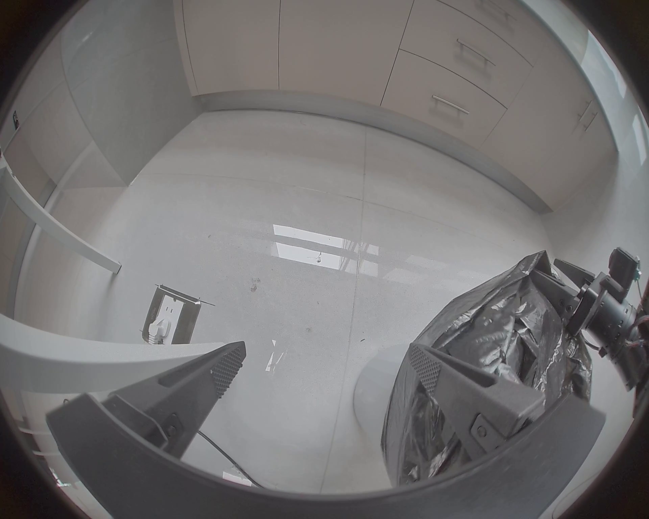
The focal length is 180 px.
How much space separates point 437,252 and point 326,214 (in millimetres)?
291

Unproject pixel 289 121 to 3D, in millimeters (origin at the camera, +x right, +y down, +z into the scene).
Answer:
(-132, -537, 563)

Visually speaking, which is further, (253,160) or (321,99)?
(321,99)

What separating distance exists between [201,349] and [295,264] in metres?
0.214

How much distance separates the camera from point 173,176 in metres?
0.396

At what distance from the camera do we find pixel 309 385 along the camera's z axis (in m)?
0.249

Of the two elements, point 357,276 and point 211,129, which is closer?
point 357,276

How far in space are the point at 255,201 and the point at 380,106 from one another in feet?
1.864

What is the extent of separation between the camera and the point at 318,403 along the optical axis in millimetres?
237

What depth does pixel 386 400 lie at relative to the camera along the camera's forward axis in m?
0.247

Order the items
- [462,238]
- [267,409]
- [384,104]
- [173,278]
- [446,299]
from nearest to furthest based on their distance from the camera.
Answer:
[267,409] → [173,278] → [446,299] → [462,238] → [384,104]

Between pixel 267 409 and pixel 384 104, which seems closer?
pixel 267 409

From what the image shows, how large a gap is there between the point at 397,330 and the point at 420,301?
0.276ft

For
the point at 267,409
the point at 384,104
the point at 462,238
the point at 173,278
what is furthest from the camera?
the point at 384,104

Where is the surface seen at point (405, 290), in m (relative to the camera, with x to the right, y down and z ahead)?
(0.168, 0.064, 0.337)

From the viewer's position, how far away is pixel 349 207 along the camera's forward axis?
1.339 ft

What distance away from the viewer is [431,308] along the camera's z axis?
1.073 ft

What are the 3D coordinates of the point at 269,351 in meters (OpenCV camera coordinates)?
(-0.090, 0.154, 0.265)

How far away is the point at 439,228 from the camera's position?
42.1cm

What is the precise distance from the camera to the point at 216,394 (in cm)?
6.2

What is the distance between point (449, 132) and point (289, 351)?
0.878 m

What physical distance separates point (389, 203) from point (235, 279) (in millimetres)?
408

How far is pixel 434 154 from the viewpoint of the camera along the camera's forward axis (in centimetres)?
60.2
